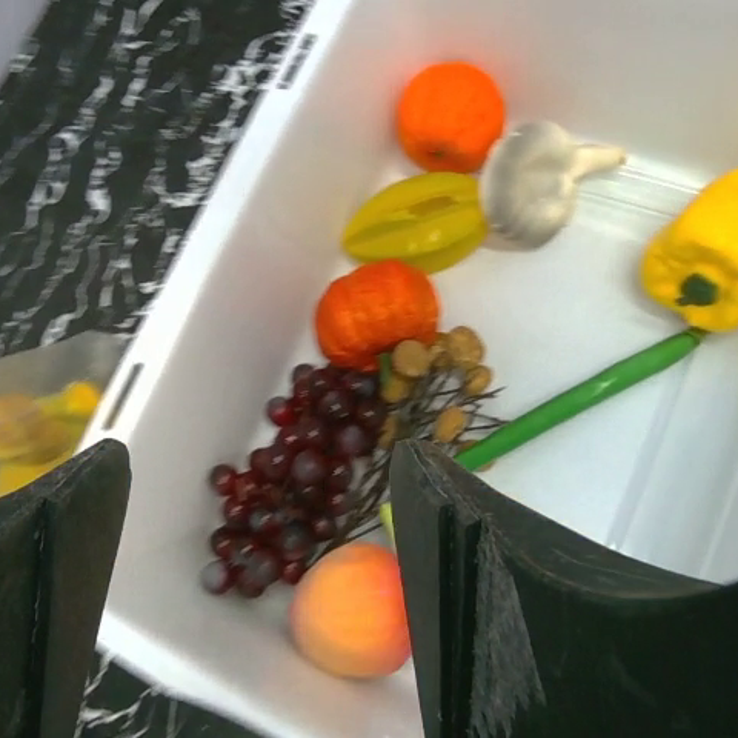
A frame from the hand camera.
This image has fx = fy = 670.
<question>Wider than 100 millimetres? I mean the orange toy fruit at column 449, row 106.
Options: No | Yes</question>
<answer>No</answer>
<question>Estimate the distance that separates the white tub at column 726, row 469 and the orange toy fruit at column 449, row 106.
Options: 58 millimetres | 271 millimetres | 125 millimetres | 587 millimetres</question>
<answer>271 millimetres</answer>
<question>closest to cam between the orange toy fruit at column 449, row 106 and the white tub at column 726, row 469?
Options: the orange toy fruit | the white tub</question>
<answer>the white tub</answer>
